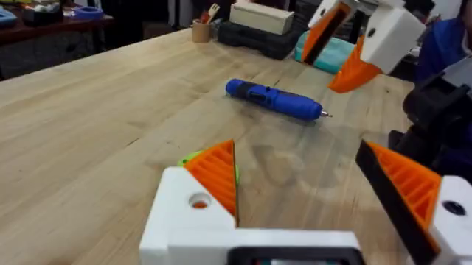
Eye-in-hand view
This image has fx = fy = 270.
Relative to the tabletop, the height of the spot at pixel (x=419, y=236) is 209 millimetres.
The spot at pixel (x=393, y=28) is 233 millimetres above the tabletop.
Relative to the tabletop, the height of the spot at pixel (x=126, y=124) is 0 millimetres.
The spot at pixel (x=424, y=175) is 216 millimetres above the tabletop.
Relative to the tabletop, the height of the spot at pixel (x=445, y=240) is 217 millimetres.
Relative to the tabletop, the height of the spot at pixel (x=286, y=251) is 218 millimetres.
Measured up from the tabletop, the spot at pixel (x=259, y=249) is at 216 millimetres.
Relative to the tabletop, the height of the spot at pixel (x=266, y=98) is 28 millimetres.
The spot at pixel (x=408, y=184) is 212 millimetres above the tabletop.
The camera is 275 millimetres above the tabletop.
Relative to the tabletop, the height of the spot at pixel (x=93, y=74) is 0 millimetres.
